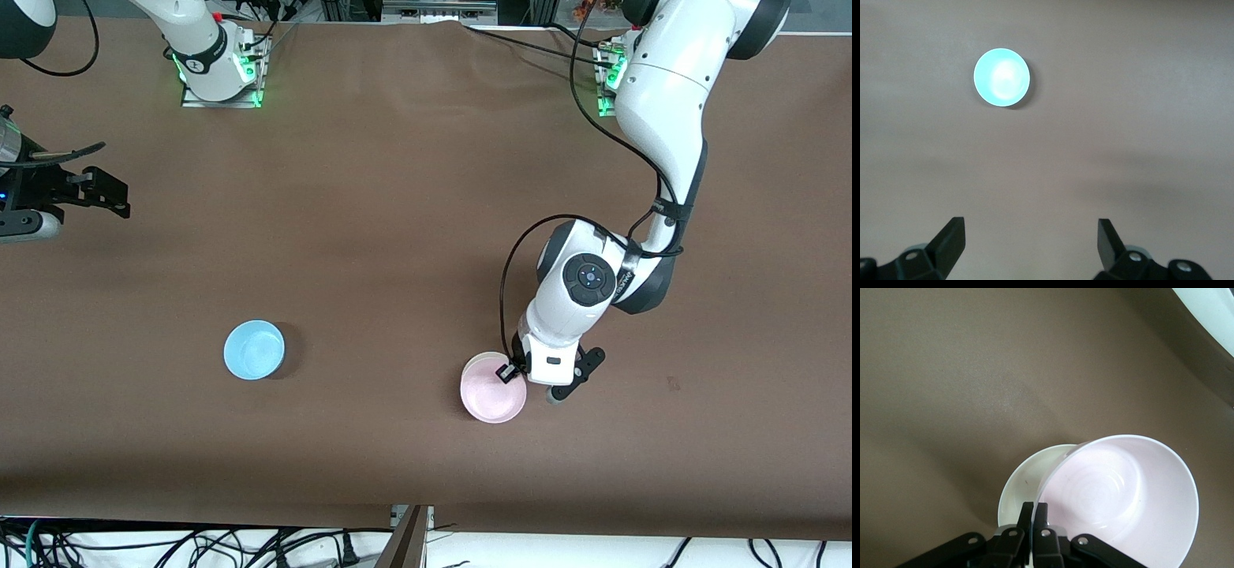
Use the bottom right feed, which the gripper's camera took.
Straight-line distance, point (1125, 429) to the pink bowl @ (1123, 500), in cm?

8.7 centimeters.

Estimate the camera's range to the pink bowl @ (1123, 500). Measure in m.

0.195 meters.

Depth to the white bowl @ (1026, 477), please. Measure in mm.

222 millimeters.

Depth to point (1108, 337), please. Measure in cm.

23.9 centimeters.

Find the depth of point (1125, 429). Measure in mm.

252 millimeters.

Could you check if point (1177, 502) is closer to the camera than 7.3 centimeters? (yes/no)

No.

